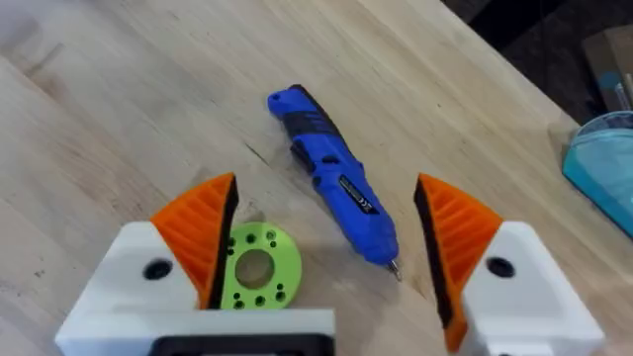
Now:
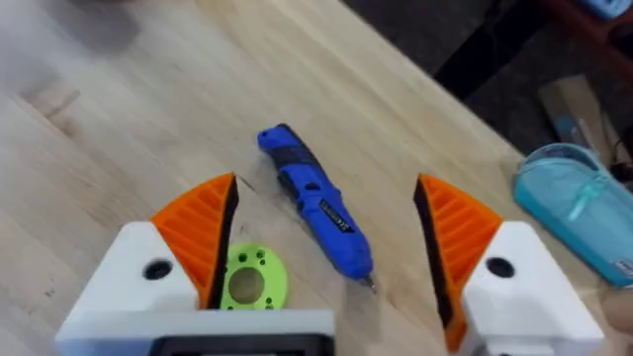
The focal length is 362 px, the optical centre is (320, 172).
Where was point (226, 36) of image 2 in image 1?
out of view
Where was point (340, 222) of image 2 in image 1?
[362, 201]
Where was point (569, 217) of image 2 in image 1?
[629, 197]
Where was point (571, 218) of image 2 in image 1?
[631, 198]
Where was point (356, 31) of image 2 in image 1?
out of view
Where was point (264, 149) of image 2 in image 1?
[275, 115]
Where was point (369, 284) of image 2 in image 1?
[392, 269]
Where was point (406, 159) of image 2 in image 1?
[439, 126]
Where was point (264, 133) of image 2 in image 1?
[276, 96]
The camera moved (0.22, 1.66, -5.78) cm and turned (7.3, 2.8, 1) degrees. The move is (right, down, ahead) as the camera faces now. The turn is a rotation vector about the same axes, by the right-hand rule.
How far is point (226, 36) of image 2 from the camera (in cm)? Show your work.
In image 1: out of view, so can't triangulate
Estimated depth: about 48.9 cm
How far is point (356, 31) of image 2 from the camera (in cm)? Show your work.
In image 1: out of view, so can't triangulate
Estimated depth: about 54.3 cm
